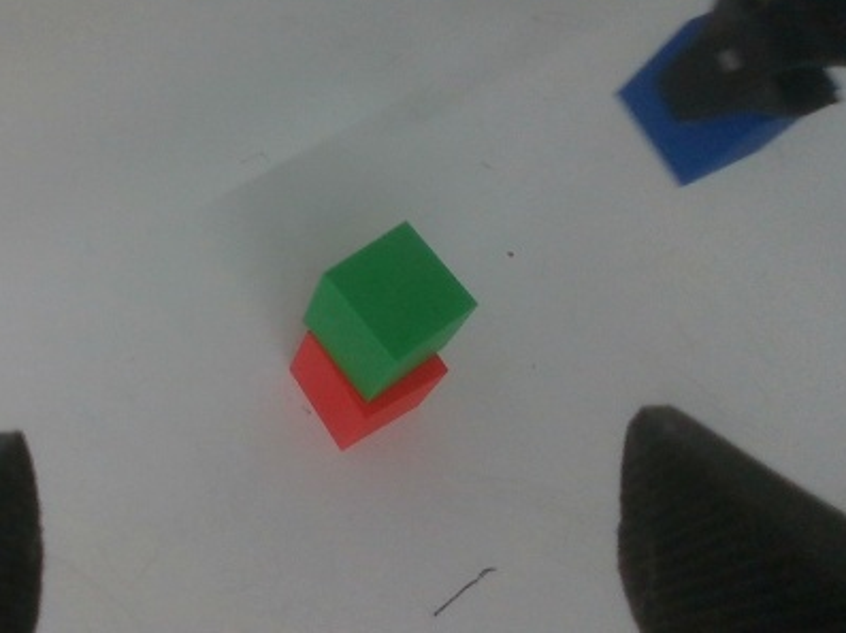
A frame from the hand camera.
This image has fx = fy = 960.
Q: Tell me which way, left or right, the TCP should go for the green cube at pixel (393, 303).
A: Looks like right.
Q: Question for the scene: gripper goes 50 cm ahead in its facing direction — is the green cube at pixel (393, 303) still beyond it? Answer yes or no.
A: No
